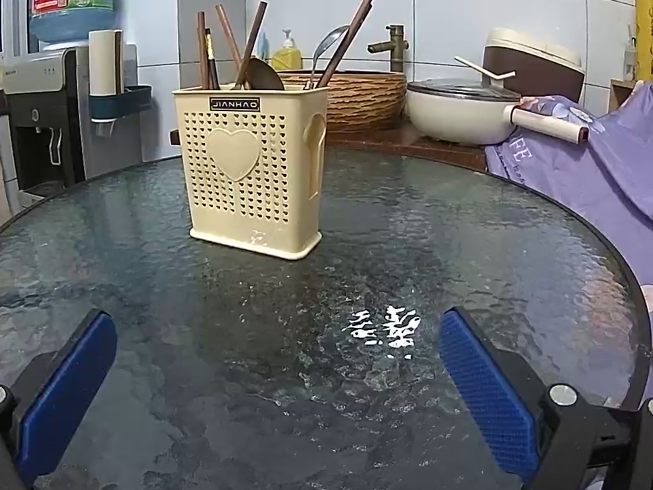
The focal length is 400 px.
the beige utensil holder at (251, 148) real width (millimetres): 138
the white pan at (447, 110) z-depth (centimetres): 79.0
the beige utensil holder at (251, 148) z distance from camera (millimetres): 356
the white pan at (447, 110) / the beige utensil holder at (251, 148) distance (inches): 23.6
